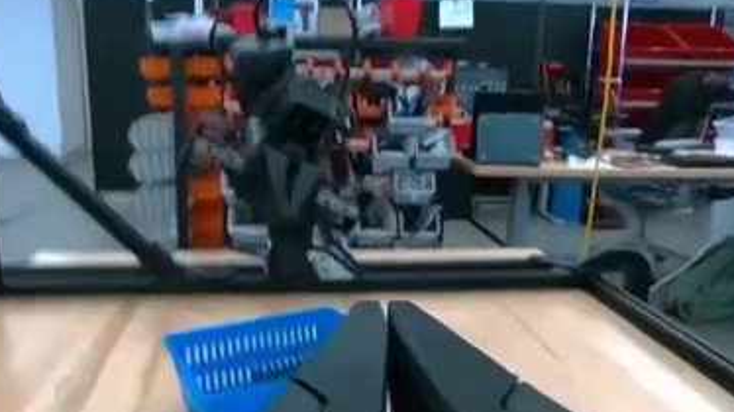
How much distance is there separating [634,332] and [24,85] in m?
4.395

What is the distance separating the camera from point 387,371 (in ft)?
0.269

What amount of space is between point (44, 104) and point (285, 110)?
13.715 ft

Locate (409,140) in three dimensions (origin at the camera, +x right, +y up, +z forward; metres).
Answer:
(0.143, 0.232, 2.279)

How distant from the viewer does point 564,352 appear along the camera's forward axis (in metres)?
0.620

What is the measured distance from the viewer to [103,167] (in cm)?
357.6

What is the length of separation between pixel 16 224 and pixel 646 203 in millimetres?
3403

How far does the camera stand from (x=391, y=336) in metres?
0.090

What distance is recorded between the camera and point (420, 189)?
230.7 cm

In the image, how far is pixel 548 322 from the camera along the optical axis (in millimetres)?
690

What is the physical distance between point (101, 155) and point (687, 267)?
119.97 inches

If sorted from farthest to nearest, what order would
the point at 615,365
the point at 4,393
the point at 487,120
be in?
the point at 487,120
the point at 615,365
the point at 4,393

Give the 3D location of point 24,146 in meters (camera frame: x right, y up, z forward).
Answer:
(-0.379, 0.066, 0.673)

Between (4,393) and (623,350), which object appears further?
(623,350)

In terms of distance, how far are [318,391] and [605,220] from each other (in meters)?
3.855

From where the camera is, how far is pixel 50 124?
4.166 meters

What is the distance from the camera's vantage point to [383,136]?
7.455 feet

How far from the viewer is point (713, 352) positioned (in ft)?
1.966

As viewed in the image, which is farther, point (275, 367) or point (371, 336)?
point (275, 367)

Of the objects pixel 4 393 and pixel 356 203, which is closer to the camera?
pixel 4 393

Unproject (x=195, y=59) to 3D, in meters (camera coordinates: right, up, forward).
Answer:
(-0.661, 0.558, 2.392)

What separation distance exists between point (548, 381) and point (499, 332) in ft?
0.349

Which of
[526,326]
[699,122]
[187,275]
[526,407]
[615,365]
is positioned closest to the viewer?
[526,407]
